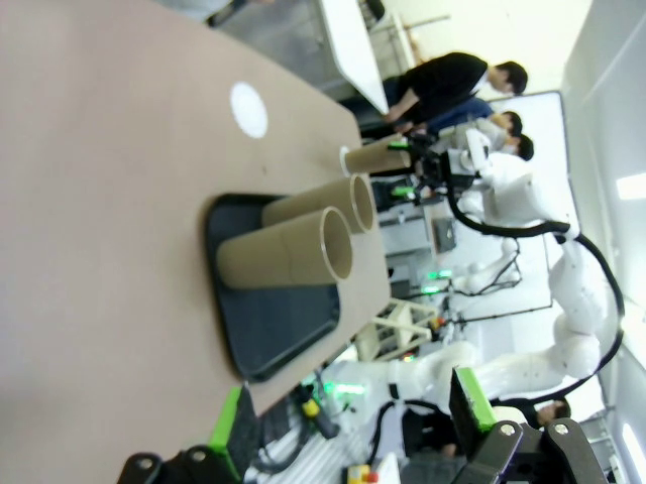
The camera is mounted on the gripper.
How long is the cup at pixel (306,249) please?
[A] 304 mm [B] 168 mm
-> [B]
Does the cup at pixel (306,249) measure less than 50 mm from side to side?
[A] No [B] Yes
-> [A]
Estimate how far from the lens the cup at pixel (306,249) is.
[A] 155 mm [B] 388 mm [C] 245 mm [D] 98 mm
-> [B]
